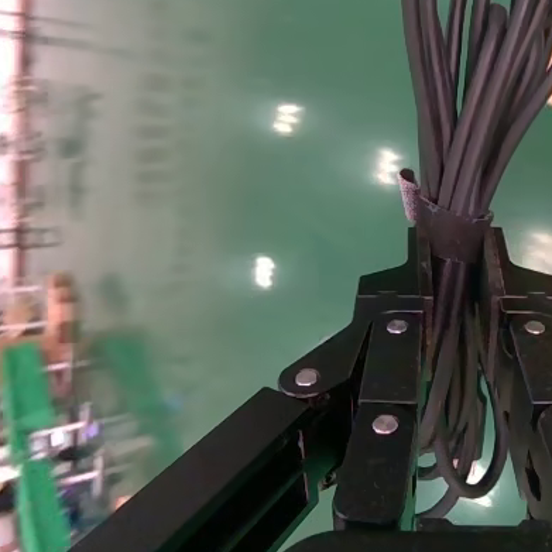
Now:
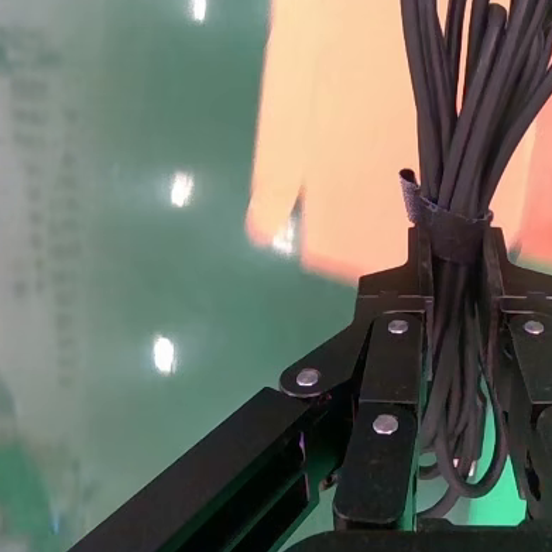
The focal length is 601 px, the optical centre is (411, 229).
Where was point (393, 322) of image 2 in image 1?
on the gripper
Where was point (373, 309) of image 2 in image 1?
on the gripper
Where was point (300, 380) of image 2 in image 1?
on the gripper
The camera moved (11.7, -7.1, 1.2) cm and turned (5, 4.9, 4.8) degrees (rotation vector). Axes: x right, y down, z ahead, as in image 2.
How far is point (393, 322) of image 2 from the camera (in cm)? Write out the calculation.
Same point in image 1: it moves with the camera, so can't triangulate
Depth ≈ 11.9 cm
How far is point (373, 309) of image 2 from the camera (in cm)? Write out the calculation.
Same point in image 1: it moves with the camera, so can't triangulate
Depth ≈ 12.6 cm
